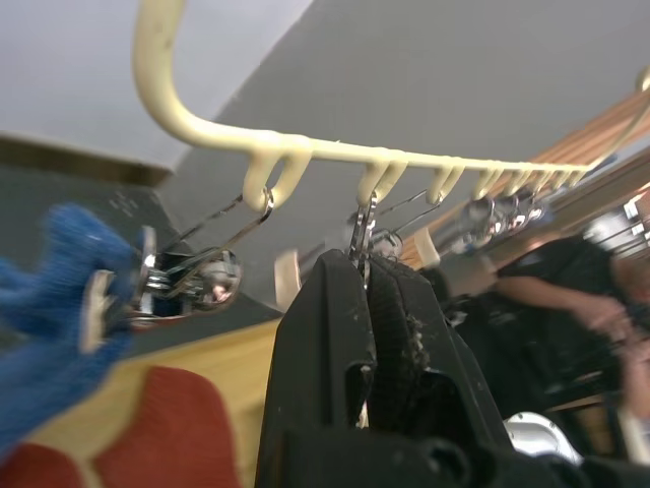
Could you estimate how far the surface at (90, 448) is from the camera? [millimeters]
242 mm
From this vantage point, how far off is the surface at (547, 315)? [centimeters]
96.7 cm
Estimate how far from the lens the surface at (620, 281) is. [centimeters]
95.9 cm
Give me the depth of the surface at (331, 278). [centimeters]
7.6 cm
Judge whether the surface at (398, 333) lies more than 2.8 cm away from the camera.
yes
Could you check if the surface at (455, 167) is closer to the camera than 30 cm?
yes
